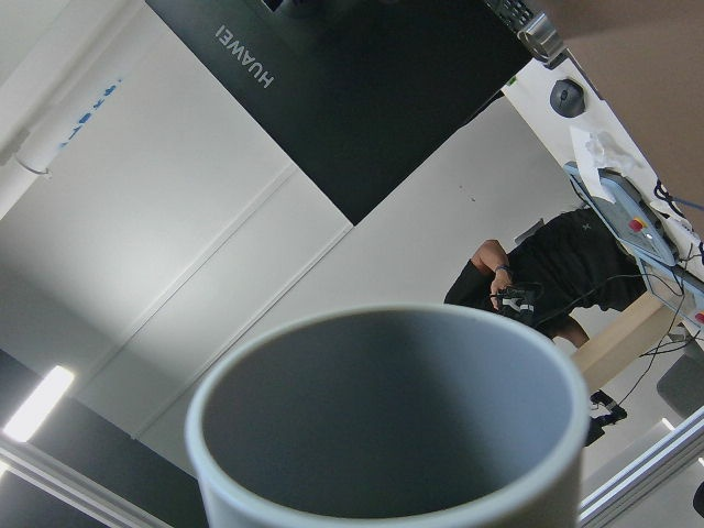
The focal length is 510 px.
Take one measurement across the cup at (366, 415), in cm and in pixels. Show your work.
Actual size ≈ 8.0 cm
Endpoints: (188, 415), (587, 415)
Size in pixels = 587 − 188 = 399 px
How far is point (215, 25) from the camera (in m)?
0.69
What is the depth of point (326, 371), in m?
0.13
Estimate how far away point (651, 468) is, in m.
0.87
